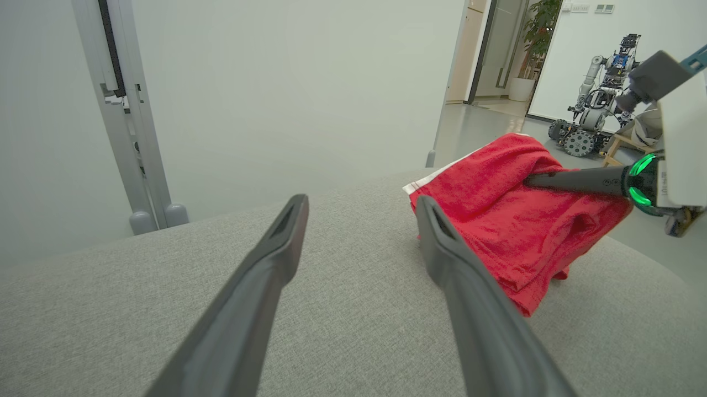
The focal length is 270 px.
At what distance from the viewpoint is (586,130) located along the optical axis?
2114 millimetres

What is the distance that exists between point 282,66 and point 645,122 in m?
1.603

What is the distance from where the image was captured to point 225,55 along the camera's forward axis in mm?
555

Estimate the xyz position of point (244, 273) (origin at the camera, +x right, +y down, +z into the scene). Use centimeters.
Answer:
(-2.8, 2.2, 7.0)

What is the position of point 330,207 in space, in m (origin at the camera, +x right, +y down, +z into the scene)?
(-0.034, 0.026, 0.405)

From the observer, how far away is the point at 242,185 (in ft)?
2.279

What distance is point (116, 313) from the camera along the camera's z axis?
21.1cm

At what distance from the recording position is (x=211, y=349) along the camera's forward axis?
53 mm

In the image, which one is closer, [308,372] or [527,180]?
[308,372]

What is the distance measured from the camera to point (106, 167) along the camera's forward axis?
507mm

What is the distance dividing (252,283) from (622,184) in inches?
10.86

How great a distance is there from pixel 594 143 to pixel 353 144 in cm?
228.4

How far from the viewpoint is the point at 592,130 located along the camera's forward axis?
2075 millimetres

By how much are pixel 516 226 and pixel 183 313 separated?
0.299 metres

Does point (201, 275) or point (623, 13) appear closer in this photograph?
point (201, 275)

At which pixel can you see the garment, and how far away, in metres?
[514, 220], 0.249 metres

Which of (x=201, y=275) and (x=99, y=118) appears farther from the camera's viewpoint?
(x=99, y=118)

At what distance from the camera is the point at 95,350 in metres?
0.182
